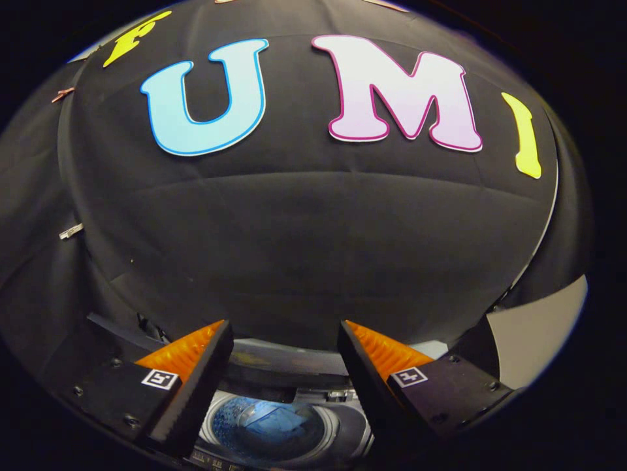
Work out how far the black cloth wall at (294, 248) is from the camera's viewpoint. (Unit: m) I'd estimate 0.493 m.
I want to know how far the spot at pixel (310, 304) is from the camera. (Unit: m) The spot at pixel (310, 304) sits about 0.585 m away.
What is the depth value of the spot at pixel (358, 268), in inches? 20.1 in.
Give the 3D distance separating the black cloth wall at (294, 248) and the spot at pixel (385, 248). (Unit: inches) The distance is about 8.3 in.
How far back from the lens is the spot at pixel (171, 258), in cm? That's 54.0 cm.
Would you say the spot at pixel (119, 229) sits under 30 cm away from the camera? no
